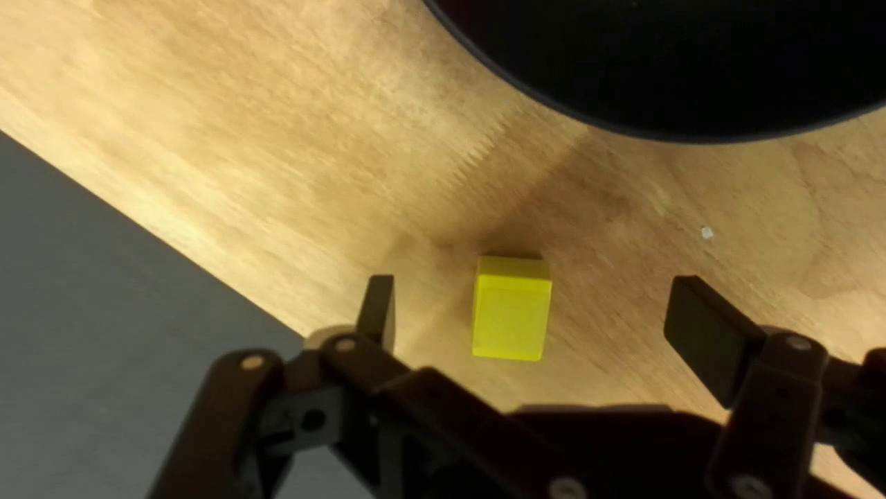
The width of the yellow block at (x=511, y=319) is 2.9 cm.
The estimate for the length of the yellow block at (x=511, y=319) is 4.0 cm.
